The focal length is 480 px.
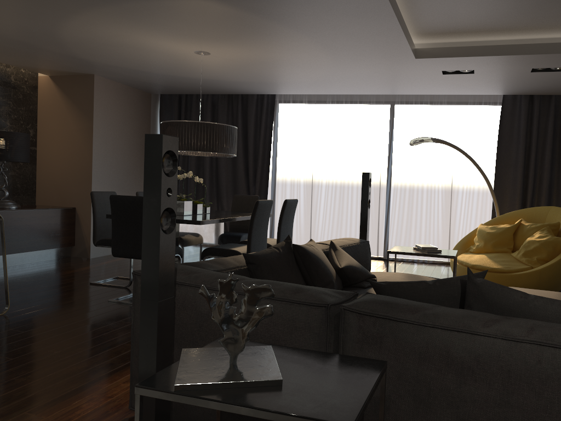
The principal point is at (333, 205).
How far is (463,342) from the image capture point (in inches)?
61.8

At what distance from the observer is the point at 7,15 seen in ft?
13.9

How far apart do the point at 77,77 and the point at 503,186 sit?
20.1ft

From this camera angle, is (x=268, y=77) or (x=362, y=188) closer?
(x=362, y=188)

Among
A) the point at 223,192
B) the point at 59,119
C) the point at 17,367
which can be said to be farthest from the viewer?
the point at 223,192

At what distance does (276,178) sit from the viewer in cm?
789

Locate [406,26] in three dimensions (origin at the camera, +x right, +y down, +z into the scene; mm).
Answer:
(662, -1624, 4372)

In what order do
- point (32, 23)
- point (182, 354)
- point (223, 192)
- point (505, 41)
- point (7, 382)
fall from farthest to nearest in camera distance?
point (223, 192) > point (505, 41) > point (32, 23) > point (7, 382) > point (182, 354)

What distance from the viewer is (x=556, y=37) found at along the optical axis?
187 inches

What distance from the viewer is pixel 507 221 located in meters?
5.84

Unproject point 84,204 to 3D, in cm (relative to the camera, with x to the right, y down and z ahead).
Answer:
(-341, -2, 661)

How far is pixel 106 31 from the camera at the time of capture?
4584 mm

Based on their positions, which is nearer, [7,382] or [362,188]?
[7,382]

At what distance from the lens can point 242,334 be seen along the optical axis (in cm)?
144

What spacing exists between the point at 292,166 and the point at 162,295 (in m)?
6.24

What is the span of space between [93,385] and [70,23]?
3.37 metres

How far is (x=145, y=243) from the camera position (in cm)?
169

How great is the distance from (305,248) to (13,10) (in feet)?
11.1

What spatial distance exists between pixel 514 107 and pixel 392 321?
5.96m

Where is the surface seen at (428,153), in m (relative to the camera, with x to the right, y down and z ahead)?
(1.47, -0.81, 7.45)

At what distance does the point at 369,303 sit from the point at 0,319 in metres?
3.31

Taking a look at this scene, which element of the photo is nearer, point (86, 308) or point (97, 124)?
point (86, 308)

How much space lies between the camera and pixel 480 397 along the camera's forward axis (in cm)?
151
